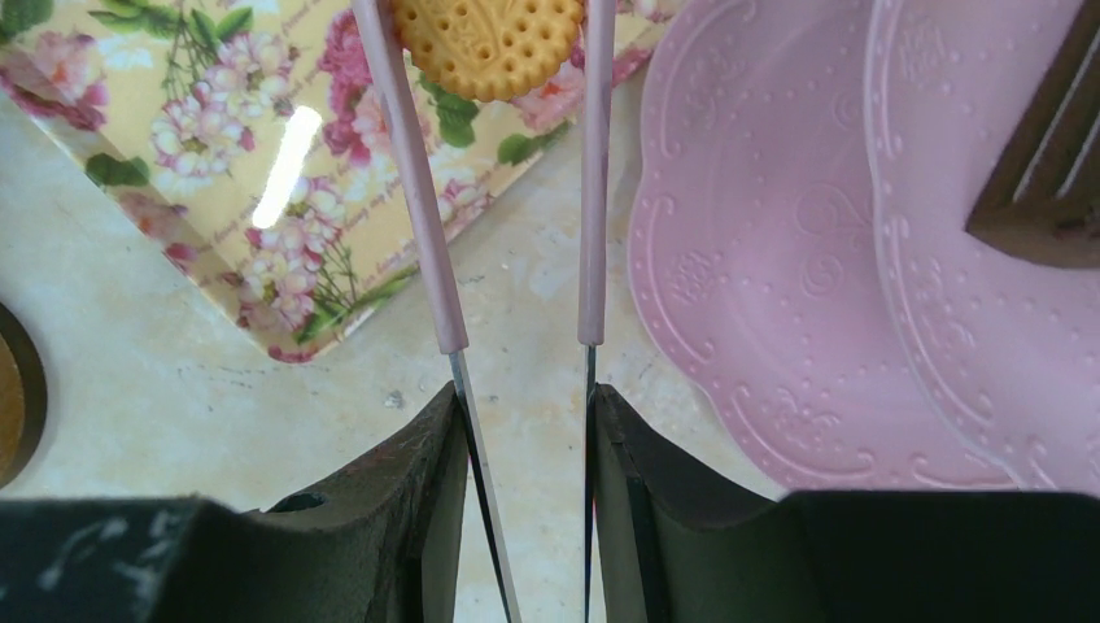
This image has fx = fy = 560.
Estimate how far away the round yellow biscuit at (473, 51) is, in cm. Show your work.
True span ≈ 3.8 cm
Opposite edges: (409, 51), (571, 51)
Apparent span = 571 - 409 = 162 px
Distance from the camera = focal length × true span / apparent span = 560 × 3.8 / 162 = 13.1 cm
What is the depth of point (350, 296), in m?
0.246
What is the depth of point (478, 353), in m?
0.251
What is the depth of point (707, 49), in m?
0.226
